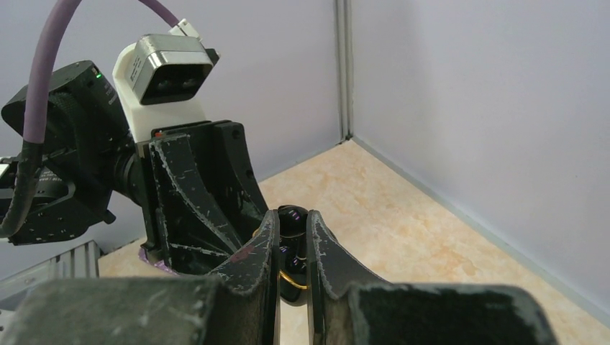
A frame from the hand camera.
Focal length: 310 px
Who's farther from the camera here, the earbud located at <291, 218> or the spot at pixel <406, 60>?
spot at pixel <406, 60>
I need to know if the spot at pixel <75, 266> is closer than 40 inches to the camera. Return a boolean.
True
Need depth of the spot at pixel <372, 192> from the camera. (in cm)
74.4
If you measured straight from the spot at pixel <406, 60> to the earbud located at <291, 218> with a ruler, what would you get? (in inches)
24.6
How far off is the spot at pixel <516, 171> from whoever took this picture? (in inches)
21.3
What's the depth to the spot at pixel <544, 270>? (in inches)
21.8
